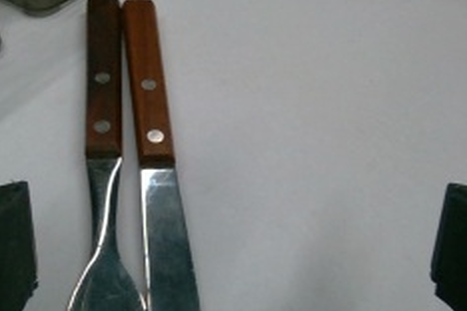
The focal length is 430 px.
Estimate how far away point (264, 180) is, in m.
0.161
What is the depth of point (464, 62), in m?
0.214
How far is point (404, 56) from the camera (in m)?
0.214
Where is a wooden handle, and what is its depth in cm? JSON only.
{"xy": [156, 152], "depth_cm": 15.4}
